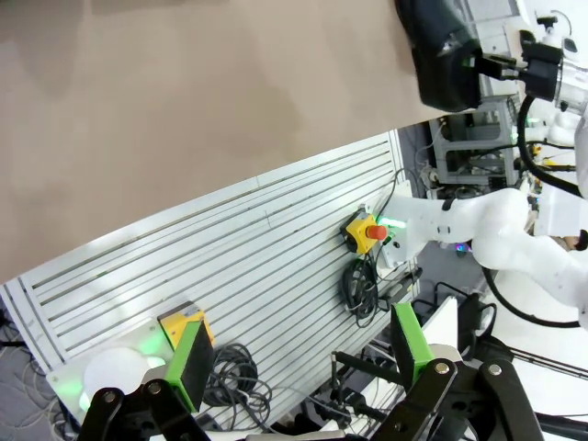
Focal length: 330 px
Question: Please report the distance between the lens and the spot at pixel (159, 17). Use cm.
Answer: 37.1 centimeters

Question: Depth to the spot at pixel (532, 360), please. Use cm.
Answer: 245.7 centimeters

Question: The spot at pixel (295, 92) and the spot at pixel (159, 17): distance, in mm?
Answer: 258 millimeters

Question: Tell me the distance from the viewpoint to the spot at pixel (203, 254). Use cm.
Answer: 61.2 centimeters

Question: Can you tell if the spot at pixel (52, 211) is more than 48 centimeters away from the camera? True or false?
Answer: false

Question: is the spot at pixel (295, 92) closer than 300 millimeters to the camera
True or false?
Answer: false

